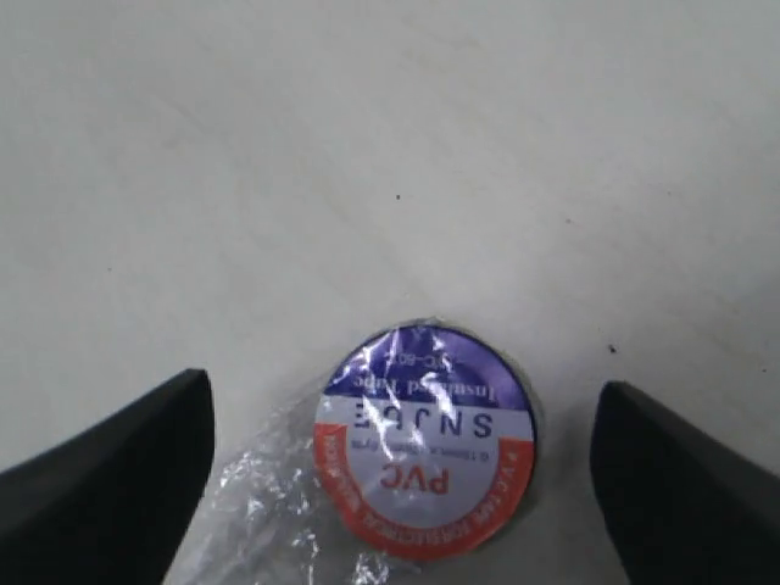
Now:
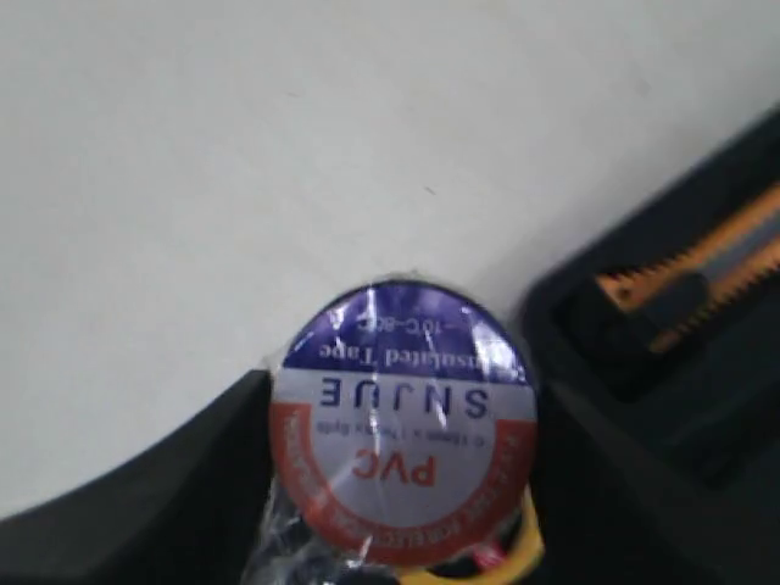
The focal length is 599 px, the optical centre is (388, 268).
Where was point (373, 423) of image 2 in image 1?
moved
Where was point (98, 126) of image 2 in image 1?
[124, 217]
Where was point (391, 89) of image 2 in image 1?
[542, 180]
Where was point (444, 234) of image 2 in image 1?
hidden
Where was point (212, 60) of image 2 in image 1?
[289, 134]
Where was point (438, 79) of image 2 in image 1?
[611, 169]
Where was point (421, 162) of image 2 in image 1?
[588, 287]
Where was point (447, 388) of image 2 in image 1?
moved
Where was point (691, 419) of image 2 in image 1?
out of view
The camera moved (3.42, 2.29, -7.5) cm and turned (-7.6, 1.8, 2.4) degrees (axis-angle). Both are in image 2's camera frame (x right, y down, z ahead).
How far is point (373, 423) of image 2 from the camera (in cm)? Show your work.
Same point in image 1: it moved, so can't triangulate
Depth ≈ 9.8 cm
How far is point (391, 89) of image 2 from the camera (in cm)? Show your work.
Same point in image 1: (542, 180)
Lens distortion: small
Corrected for the turn = (542, 180) rotated by (7.6, -1.8, -2.4) degrees = (521, 92)
Disparity in x = 521 - 391 = 130 px
Pixels from centre = 521 - 388 = 133 px
Depth = (focal length * move right - pixels from centre * move ahead) / disparity = (599 * 3.42 - 133 * (-7.5)) / 130 = (2048.58 - (-997.5)) / 130 = 3046.08 / 130 = 23.4 cm
